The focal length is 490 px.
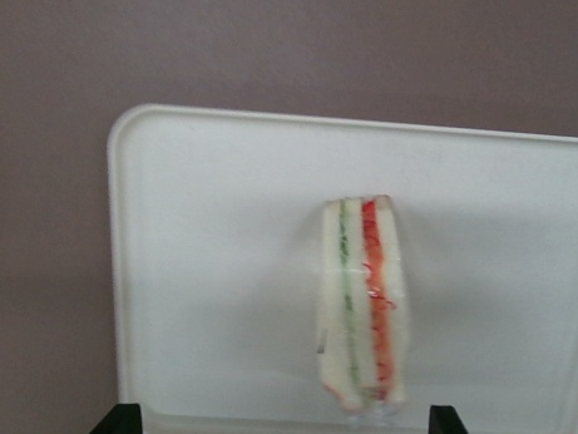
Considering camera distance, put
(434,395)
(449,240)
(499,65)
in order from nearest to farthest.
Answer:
1. (499,65)
2. (449,240)
3. (434,395)

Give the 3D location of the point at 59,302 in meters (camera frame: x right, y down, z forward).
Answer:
(-0.178, 0.068, 0.388)

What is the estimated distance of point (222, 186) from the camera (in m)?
0.359

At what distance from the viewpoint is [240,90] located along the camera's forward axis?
347 millimetres

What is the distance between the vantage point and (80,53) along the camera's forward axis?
1.147ft

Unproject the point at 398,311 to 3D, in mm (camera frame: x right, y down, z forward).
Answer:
(70, 61, 304)

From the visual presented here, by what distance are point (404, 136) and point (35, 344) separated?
0.330 meters

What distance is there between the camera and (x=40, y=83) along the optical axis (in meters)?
0.355

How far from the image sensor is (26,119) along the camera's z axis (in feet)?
1.185

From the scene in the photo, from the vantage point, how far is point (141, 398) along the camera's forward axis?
0.397 metres

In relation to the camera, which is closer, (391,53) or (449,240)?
(391,53)

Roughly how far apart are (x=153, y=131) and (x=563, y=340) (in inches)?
13.82

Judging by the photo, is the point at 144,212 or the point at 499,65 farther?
the point at 144,212

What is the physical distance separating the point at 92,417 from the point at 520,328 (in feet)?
1.181

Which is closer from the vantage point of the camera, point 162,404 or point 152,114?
point 152,114

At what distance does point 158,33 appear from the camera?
34.3cm

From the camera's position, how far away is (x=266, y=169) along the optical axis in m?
0.355

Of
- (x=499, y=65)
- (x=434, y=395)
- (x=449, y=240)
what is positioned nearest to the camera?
(x=499, y=65)

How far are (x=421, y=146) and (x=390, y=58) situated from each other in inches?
2.49

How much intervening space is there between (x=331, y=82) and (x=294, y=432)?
0.916ft

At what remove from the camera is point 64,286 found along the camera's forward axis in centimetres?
38.5

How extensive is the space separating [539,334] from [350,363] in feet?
0.588

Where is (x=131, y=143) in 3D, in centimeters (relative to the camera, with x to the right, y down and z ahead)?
(-11.1, -5.1, 35.6)
